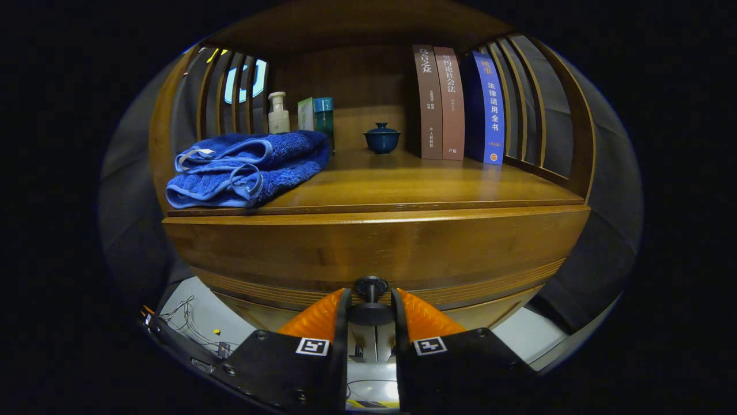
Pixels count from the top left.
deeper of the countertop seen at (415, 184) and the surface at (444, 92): The surface at (444, 92).
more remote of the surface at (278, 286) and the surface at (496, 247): The surface at (278, 286).
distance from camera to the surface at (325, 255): 12.5 centimeters.
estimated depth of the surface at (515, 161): 25.7 centimeters.
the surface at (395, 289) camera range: 13.4 centimeters.
